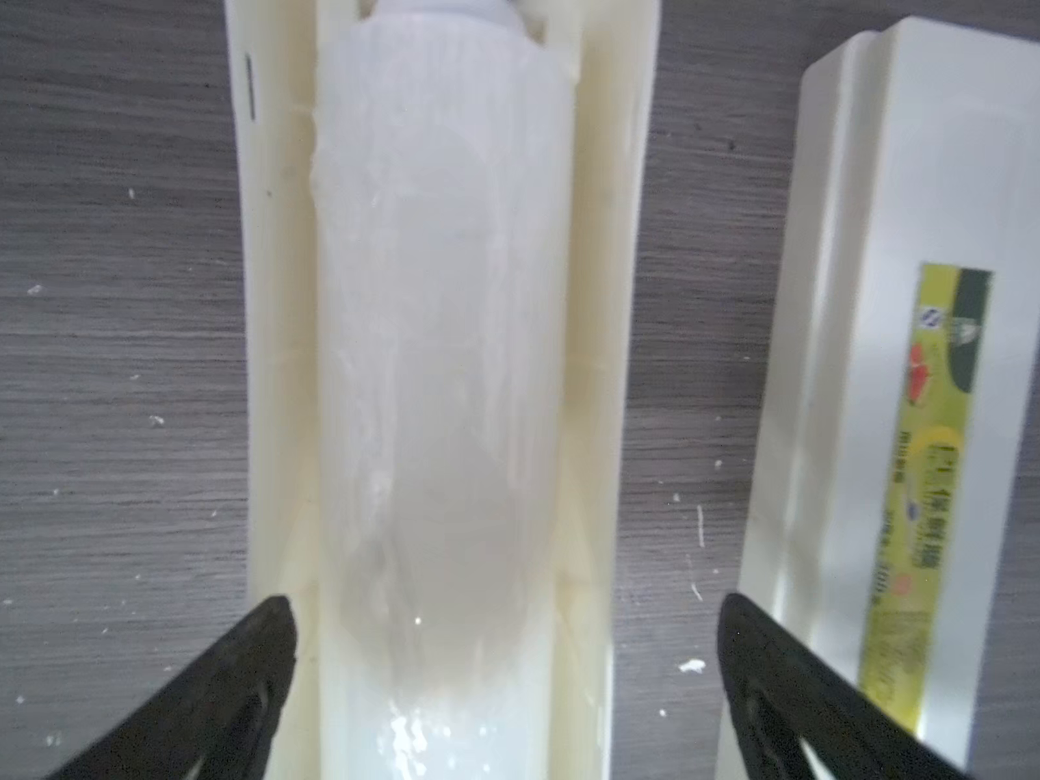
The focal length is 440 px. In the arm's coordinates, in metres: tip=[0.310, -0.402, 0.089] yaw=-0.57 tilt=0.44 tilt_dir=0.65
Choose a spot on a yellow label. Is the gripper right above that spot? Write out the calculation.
Yellow label: pixel (938, 385)
Going straight down, the gripper lands at: (464, 510)
Gap right in the picture ≈ 0.149 m
Gap up in the picture ≈ 0.044 m
Picture right, in the arm's axes = (cos(yaw), sin(yaw)) = (cos(-0.57), sin(-0.57)) = (0.842, -0.540)
Picture up, in the arm's axes = (-sin(yaw), cos(yaw)) = (0.540, 0.842)
Move = gap right * picture right + gap up * picture up = 0.149 * (0.842, -0.540) + 0.044 * (0.540, 0.842) = (0.149, -0.043) m
Target = tip + move = (0.310, -0.402) + (0.149, -0.043) = (0.459, -0.445) m
Length of the move = sqrt(0.149^2 + (-0.043)^2) = 0.155 m
Lined up (within 0.02 m)? 0.155 >= 0.02, so no
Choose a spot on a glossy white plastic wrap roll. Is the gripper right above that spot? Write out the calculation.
Glossy white plastic wrap roll: pixel (444, 99)
Going straight down, the gripper lands at: (464, 510)
Gap right in the picture ≈ -0.010 m
Gap up in the picture ≈ 0.104 m
Picture right, in the arm's axes = (cos(yaw), sin(yaw)) = (cos(-0.57), sin(-0.57)) = (0.842, -0.540)
Picture up, in the arm's axes = (-sin(yaw), cos(yaw)) = (0.540, 0.842)
Move = gap right * picture right + gap up * picture up = -0.010 * (0.842, -0.540) + 0.104 * (0.540, 0.842) = (0.048, 0.093) m
Target = tip + move = (0.310, -0.402) + (0.048, 0.093) = (0.358, -0.309) m
Length of the move = sqrt(0.048^2 + 0.093^2) = 0.105 m
Lined up (within 0.02 m)? 0.105 >= 0.02, so no
